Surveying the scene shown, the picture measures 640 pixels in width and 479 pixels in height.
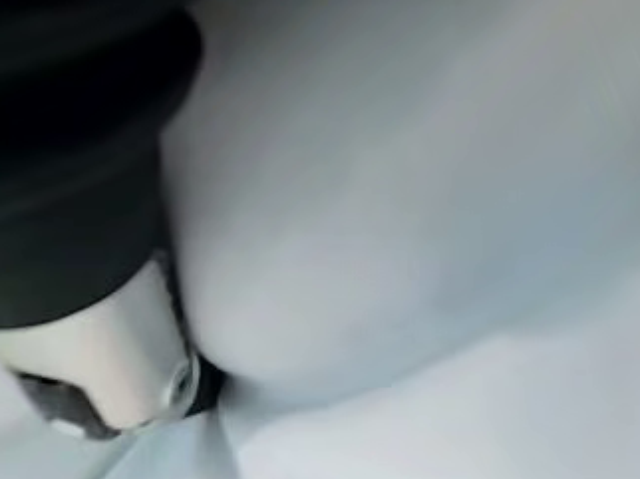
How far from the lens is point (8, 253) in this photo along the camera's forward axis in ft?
0.29

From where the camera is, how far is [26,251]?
3.54 inches

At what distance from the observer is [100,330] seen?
10.8 cm

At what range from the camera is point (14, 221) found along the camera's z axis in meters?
0.08
